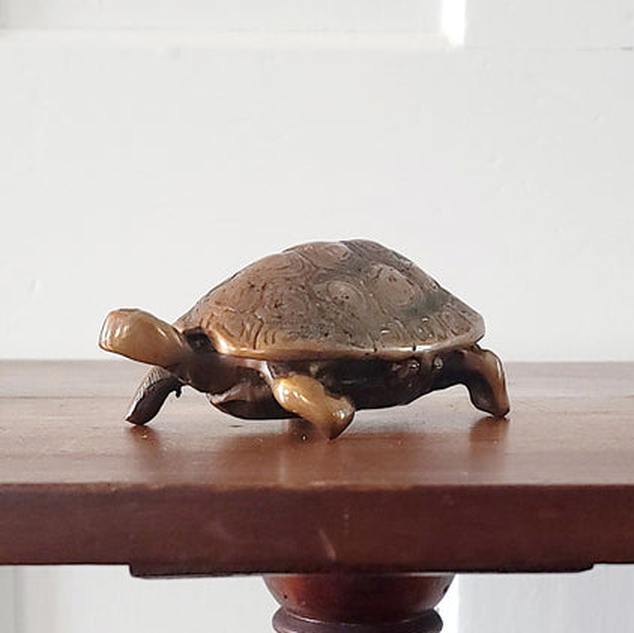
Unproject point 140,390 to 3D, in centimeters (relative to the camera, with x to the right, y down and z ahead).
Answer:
(-7, 3, 45)

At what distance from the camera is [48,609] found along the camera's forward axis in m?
0.79

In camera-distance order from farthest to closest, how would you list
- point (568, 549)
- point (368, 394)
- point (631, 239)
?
point (631, 239), point (368, 394), point (568, 549)

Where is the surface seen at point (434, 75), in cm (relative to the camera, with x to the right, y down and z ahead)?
(7, -15, 75)

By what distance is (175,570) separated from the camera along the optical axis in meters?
0.33

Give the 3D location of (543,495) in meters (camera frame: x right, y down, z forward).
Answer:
(0.06, 0.05, 0.33)

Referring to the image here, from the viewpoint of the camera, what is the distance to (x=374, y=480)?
1.10 ft

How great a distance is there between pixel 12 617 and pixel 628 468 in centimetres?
55

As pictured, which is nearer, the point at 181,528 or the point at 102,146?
the point at 181,528

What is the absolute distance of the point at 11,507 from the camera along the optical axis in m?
0.33

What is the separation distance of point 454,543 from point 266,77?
483 mm

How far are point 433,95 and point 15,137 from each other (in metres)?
0.26

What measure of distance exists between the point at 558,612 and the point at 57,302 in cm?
38

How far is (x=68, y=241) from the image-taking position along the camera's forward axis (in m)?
0.76

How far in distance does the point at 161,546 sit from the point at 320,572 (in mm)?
44

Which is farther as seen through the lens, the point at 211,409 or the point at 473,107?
the point at 473,107

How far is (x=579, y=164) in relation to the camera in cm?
75

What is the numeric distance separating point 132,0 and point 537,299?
32 cm

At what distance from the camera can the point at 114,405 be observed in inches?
19.9

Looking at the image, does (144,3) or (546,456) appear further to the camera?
(144,3)

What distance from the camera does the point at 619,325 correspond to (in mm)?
752

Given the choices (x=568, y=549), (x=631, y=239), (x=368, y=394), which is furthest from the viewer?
(x=631, y=239)

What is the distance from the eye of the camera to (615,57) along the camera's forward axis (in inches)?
29.5
